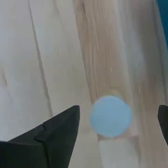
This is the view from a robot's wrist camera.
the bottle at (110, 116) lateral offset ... Left by 7 millimetres.
